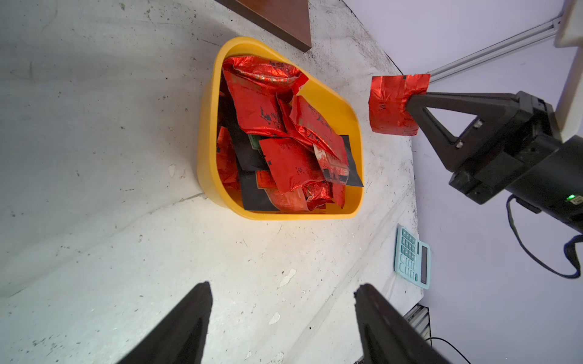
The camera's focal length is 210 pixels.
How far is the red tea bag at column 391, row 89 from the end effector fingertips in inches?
~9.0 in.

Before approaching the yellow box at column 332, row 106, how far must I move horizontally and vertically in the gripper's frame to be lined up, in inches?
2.8 in to the right, 1.6 in up.

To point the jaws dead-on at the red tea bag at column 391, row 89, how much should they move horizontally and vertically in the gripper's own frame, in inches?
4.6 in to the right, 2.7 in up.

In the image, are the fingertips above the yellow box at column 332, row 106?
No.

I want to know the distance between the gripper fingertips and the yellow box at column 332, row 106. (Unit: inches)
~10.8 in.

